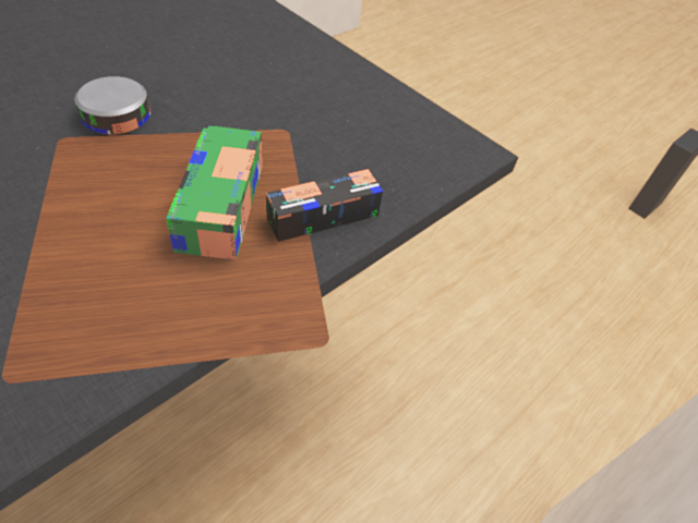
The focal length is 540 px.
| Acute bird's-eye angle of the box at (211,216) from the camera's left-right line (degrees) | 86 |
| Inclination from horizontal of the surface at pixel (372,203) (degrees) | 90 |
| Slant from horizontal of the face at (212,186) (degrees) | 0 |
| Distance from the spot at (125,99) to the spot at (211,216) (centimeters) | 25.3 |
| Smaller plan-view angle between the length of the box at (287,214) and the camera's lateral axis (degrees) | 24 |
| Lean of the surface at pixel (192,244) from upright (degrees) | 0 |
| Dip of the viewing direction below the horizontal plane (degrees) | 49 |
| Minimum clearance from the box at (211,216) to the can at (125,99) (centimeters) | 10.8 |
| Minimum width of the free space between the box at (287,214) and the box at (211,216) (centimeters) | 2.0 |
